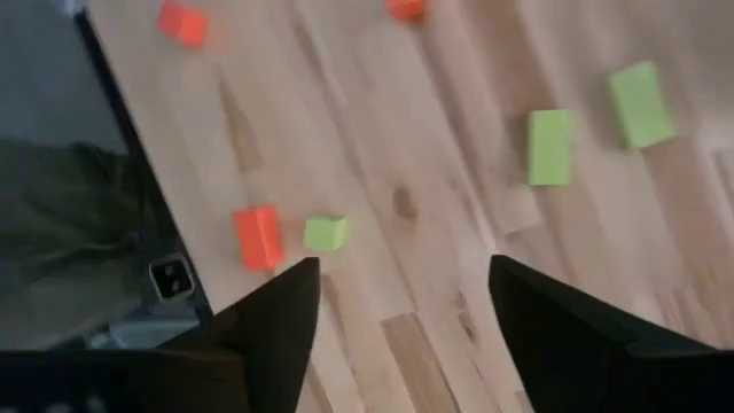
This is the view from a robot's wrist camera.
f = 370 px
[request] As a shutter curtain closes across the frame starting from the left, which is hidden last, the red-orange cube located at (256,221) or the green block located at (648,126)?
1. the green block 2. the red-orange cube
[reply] 1. the green block
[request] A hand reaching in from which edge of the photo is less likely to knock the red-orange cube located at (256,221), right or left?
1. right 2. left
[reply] 1. right
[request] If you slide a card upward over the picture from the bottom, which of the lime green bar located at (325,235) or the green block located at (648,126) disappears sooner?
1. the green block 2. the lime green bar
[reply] 2. the lime green bar
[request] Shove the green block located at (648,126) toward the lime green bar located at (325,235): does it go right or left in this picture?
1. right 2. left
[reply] 2. left
